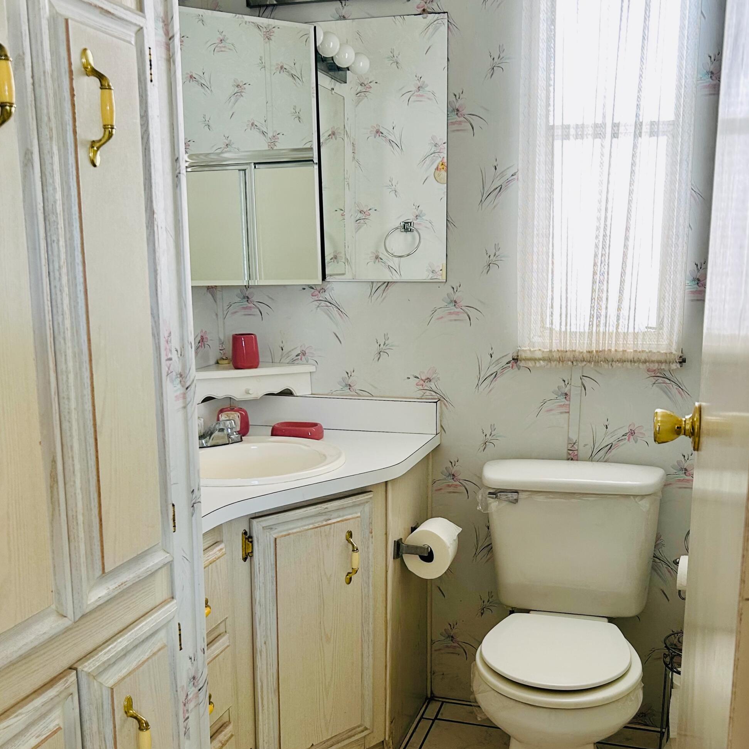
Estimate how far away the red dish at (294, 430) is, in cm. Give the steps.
Endpoints: (271, 427), (323, 431)
True span: about 14.3 cm
Span in pixels = sqrt((323 - 271)^2 + (431 - 427)^2) = 52 px
Focal length: about 870 px
Depth = focal length * true span / span in pixels = 870 * 14.3 / 52 = 239.2 cm
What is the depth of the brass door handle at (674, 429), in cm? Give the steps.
Endpoints: (653, 425), (701, 425)
True span: about 6.6 cm
Span in pixels = 701 - 653 = 48 px
Depth = focal length * true span / span in pixels = 870 * 6.6 / 48 = 119.6 cm
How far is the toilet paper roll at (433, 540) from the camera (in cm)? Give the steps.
Endpoints: (446, 519), (415, 574)
True span: about 15.4 cm
Span in pixels = sqrt((446 - 415)^2 + (574 - 519)^2) = 63 px
Depth = focal length * true span / span in pixels = 870 * 15.4 / 63 = 212.7 cm
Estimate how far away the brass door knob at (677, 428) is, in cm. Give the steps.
Endpoints: (653, 426), (701, 426)
True span: about 6.6 cm
Span in pixels = 701 - 653 = 48 px
Depth = focal length * true span / span in pixels = 870 * 6.6 / 48 = 119.6 cm
